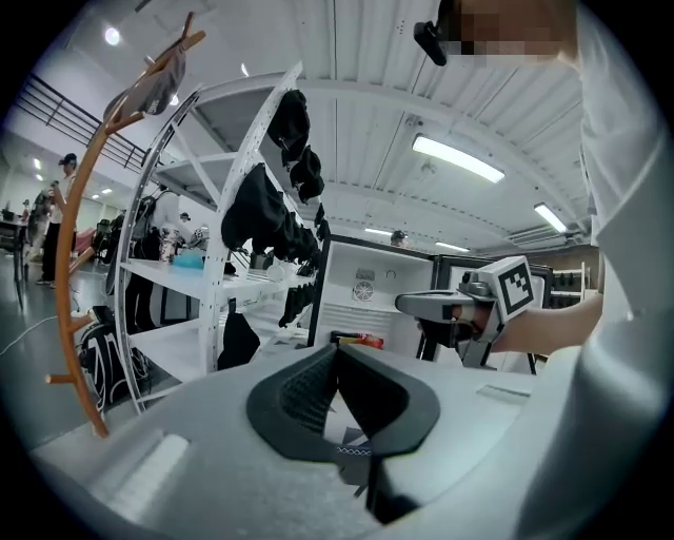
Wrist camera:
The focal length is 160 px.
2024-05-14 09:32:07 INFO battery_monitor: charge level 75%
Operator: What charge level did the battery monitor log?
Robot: The battery monitor logged a charge level of 75%.
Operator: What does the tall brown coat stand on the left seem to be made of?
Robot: Wood
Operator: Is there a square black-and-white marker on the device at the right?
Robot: Yes, there is
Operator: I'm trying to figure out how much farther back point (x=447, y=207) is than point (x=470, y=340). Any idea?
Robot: That's about 2.782 meters.
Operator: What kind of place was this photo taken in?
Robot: A large indoor hall or workshop
